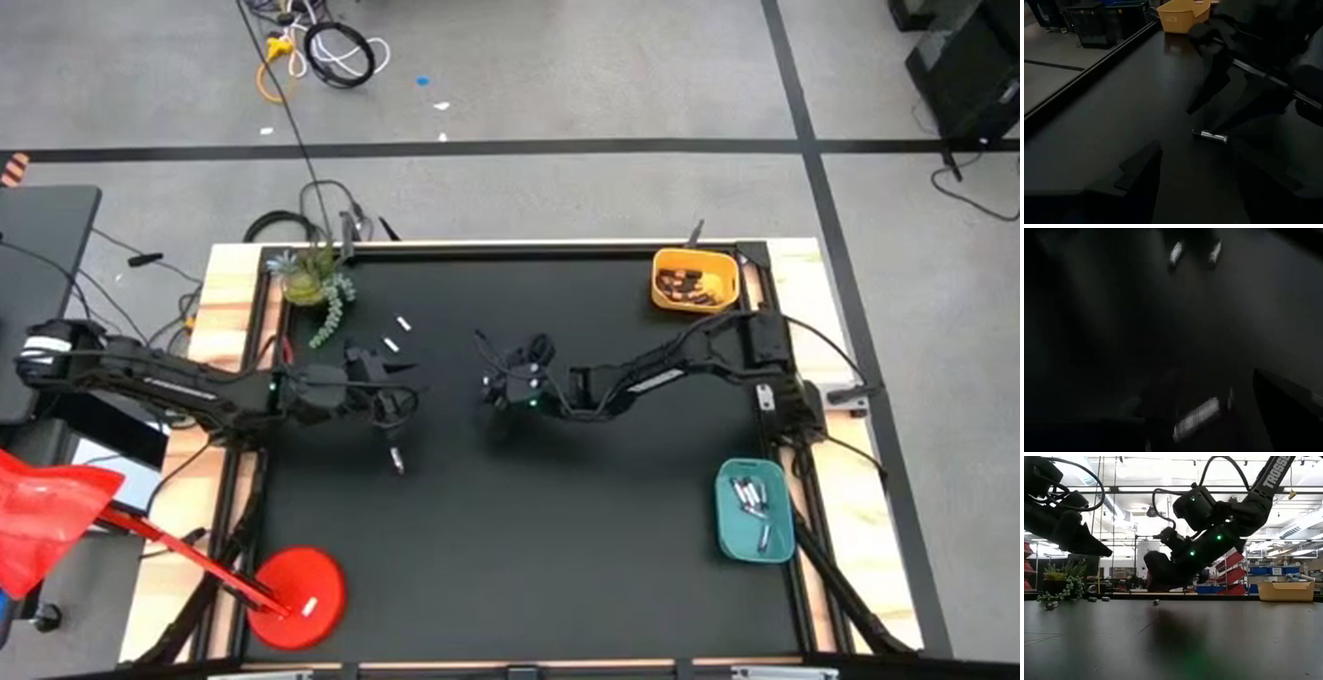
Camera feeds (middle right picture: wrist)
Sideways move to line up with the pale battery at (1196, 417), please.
Left 1.1 cm
